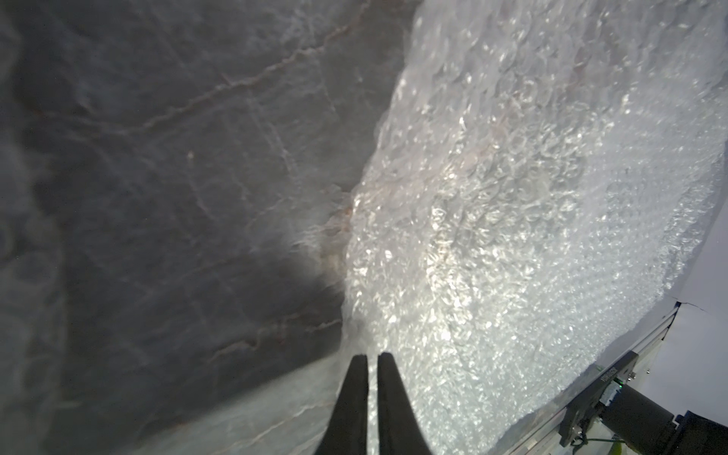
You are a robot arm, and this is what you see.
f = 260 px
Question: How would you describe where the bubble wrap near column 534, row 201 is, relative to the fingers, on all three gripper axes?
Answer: 72 millimeters right / 47 millimeters up / 39 millimeters forward

